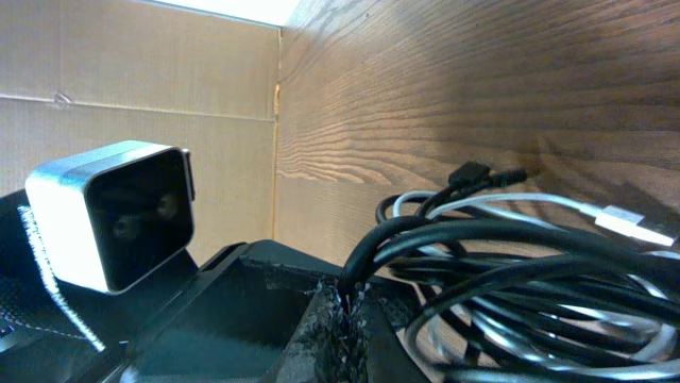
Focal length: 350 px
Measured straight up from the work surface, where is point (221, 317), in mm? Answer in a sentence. Its height is 170 millimetres.
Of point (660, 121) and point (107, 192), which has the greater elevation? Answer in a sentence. Point (107, 192) is higher.
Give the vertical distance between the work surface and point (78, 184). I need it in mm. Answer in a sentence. It's 212 millimetres up.
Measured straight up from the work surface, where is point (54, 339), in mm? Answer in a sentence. It's 237 millimetres up.
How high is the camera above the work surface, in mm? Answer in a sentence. It's 182 millimetres up.
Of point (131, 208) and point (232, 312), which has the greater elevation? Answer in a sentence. Point (131, 208) is higher.
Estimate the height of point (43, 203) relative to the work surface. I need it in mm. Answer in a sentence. It's 223 millimetres up.
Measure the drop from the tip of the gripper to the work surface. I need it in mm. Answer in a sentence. The tips are 144 millimetres up.
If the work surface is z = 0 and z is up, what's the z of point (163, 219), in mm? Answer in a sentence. It's 191 millimetres up.
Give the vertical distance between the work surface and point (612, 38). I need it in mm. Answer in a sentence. It's 0 millimetres up.
